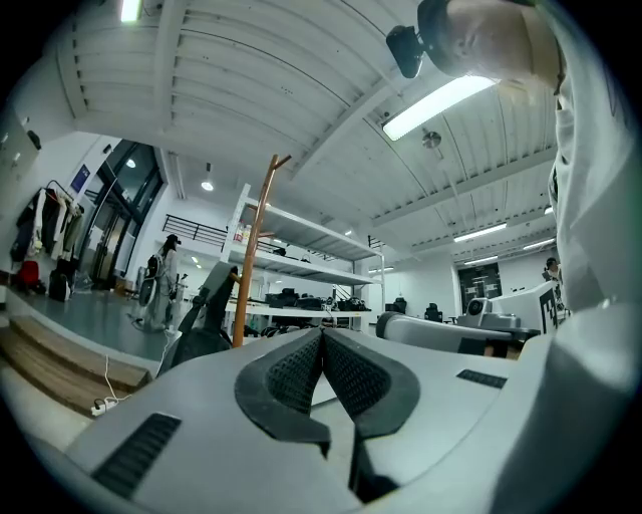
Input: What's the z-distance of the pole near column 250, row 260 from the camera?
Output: 1.5 ft
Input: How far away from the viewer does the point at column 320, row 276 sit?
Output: 5.9 ft
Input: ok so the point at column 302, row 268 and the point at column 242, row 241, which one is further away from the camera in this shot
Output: the point at column 302, row 268
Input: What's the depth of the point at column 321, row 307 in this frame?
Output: 4.9 ft
